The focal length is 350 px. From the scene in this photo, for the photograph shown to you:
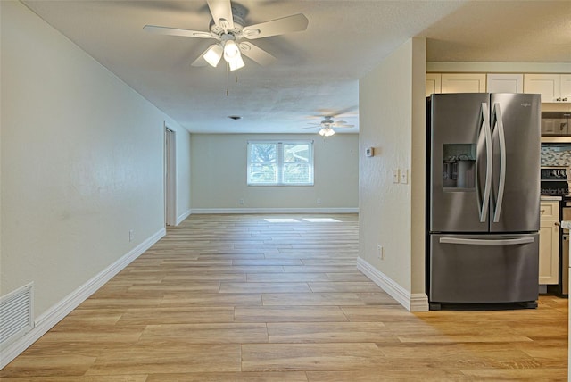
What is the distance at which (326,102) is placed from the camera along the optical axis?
529cm

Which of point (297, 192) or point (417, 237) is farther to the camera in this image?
point (297, 192)

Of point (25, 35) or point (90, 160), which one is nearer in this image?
point (25, 35)

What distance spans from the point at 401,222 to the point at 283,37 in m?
1.83

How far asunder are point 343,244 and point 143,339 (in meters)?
3.62

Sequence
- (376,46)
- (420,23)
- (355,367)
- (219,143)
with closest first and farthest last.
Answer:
(355,367), (420,23), (376,46), (219,143)

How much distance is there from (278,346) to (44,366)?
4.42 ft

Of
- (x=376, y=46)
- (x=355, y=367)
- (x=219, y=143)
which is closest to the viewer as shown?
(x=355, y=367)

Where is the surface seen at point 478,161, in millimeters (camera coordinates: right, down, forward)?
(1520, -228, 2725)

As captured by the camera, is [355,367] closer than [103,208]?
Yes

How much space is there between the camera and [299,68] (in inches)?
141

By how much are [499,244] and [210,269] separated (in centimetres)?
291

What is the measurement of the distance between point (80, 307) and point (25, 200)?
1100 millimetres

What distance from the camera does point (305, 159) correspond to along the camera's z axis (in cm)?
970

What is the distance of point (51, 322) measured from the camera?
245 cm

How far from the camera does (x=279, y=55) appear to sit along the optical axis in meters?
3.19

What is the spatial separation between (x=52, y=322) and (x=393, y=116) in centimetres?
317

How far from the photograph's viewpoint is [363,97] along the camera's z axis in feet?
13.0

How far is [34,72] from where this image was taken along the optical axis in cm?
230

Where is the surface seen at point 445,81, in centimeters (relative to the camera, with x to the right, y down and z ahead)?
(149, -102, 323)

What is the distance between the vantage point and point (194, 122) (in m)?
7.39

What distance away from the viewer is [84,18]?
2402 millimetres

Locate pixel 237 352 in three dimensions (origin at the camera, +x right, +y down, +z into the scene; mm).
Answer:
(-292, 991, 2119)
